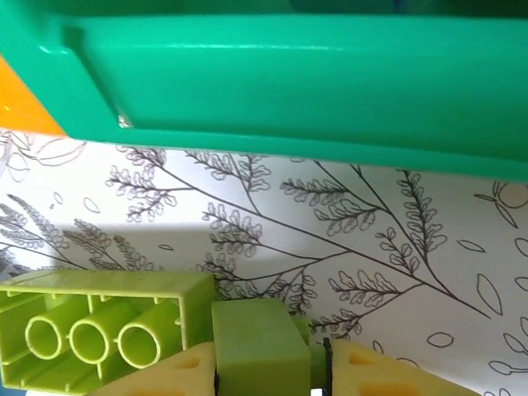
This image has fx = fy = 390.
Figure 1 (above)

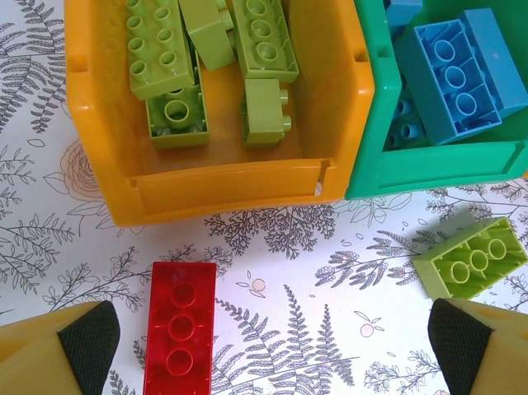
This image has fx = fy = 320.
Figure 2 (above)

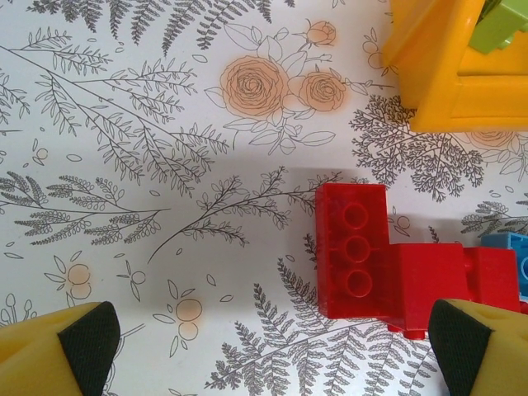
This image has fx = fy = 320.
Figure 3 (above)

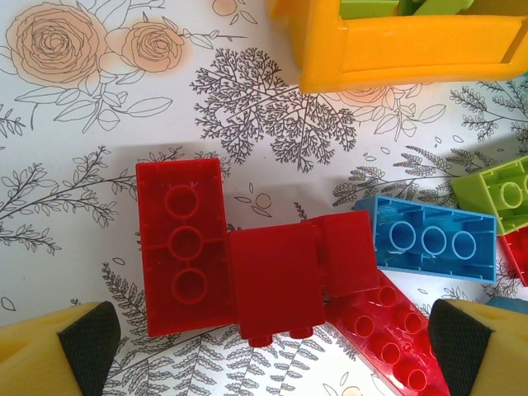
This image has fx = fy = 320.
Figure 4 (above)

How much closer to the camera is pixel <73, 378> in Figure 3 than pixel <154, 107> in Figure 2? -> 10.3 centimetres
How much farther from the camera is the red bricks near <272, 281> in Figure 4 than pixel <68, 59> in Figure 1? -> 5.1 centimetres
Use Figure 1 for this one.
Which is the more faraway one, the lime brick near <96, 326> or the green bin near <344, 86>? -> the lime brick
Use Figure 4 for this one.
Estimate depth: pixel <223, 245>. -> about 12.4 centimetres
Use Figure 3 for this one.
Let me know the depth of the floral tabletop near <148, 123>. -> about 17.9 centimetres
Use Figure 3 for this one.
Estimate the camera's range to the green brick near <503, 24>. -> about 18.5 centimetres
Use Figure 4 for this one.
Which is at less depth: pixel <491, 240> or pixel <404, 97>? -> pixel <491, 240>
